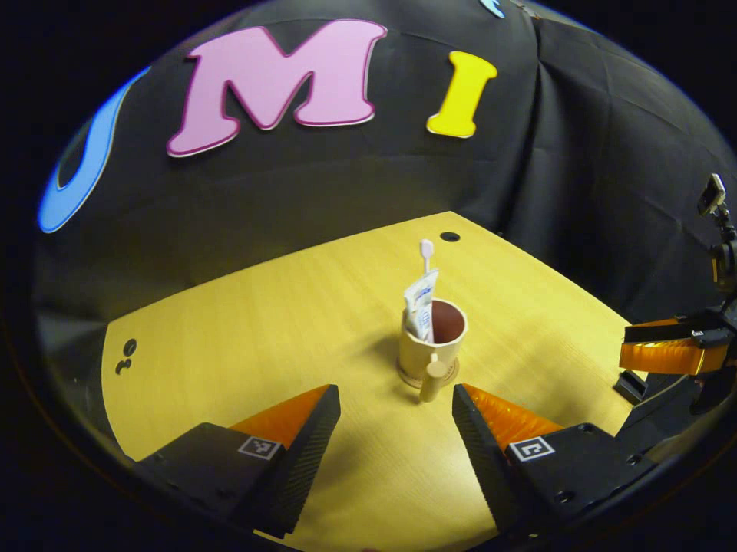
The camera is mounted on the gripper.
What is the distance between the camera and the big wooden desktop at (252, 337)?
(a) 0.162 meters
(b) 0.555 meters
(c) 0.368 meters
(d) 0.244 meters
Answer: (c) 0.368 meters
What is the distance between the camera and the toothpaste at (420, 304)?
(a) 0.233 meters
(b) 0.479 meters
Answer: (a) 0.233 meters
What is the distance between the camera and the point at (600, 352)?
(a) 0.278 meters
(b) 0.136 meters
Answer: (a) 0.278 meters
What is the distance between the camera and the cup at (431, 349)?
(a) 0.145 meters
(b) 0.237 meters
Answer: (b) 0.237 meters
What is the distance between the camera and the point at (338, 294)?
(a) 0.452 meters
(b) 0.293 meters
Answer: (a) 0.452 meters
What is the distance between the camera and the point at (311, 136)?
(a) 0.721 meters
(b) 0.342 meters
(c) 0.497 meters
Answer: (b) 0.342 meters
